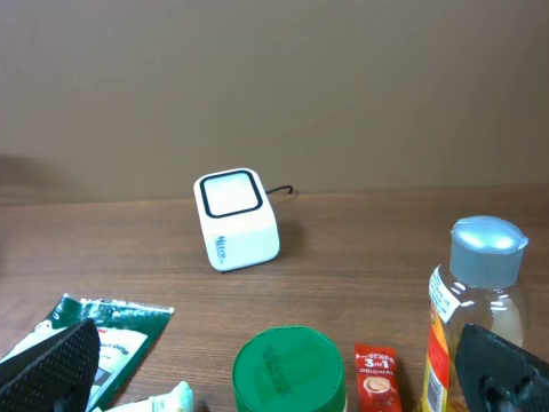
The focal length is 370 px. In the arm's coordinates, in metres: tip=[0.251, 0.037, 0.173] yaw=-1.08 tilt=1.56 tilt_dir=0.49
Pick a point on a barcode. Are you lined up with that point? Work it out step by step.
Barcode: at (437, 395)
Spot straight below the gripper: below the picture
Error right in the picture ~ 0.081 m
Error up in the picture ~ 0.081 m
Picture right, in the arm's axes = (cos(yaw), sin(yaw)) = (cos(-1.08), sin(-1.08)) = (0.471, -0.882)
Picture up, in the arm's axes = (-sin(yaw), cos(yaw)) = (0.882, 0.471)
Move = error right * picture right + error up * picture up = 0.081 * (0.471, -0.882) + 0.081 * (0.882, 0.471) = (0.110, -0.033) m
New position = tip + move = (0.251, 0.037) + (0.110, -0.033) = (0.361, 0.004) m
Length of the move = sqrt(0.110**2 + (-0.033)**2) = 0.115 m
Lined up (within 0.02 m)? 0.115 >= 0.02, so no
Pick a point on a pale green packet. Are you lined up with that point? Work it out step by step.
Pale green packet: at (129, 322)
Spot straight below the gripper: below the picture
Error right in the picture ~ -0.176 m
Error up in the picture ~ 0.224 m
Picture right, in the arm's axes = (cos(yaw), sin(yaw)) = (cos(-1.08), sin(-1.08)) = (0.471, -0.882)
Picture up, in the arm's axes = (-sin(yaw), cos(yaw)) = (0.882, 0.471)
Move = error right * picture right + error up * picture up = -0.176 * (0.471, -0.882) + 0.224 * (0.882, 0.471) = (0.115, 0.261) m
New position = tip + move = (0.251, 0.037) + (0.115, 0.261) = (0.366, 0.298) m
Length of the move = sqrt(0.115**2 + 0.261**2) = 0.285 m
Lined up (within 0.02 m)? 0.285 >= 0.02, so no
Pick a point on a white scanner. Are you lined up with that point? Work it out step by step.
White scanner: at (231, 199)
Spot straight below the gripper: below the picture
Error right in the picture ~ -0.074 m
Error up in the picture ~ 0.355 m
Picture right, in the arm's axes = (cos(yaw), sin(yaw)) = (cos(-1.08), sin(-1.08)) = (0.471, -0.882)
Picture up, in the arm's axes = (-sin(yaw), cos(yaw)) = (0.882, 0.471)
Move = error right * picture right + error up * picture up = -0.074 * (0.471, -0.882) + 0.355 * (0.882, 0.471) = (0.278, 0.232) m
New position = tip + move = (0.251, 0.037) + (0.278, 0.232) = (0.529, 0.269) m
Length of the move = sqrt(0.278**2 + 0.232**2) = 0.362 m
Lined up (within 0.02 m)? 0.362 >= 0.02, so no
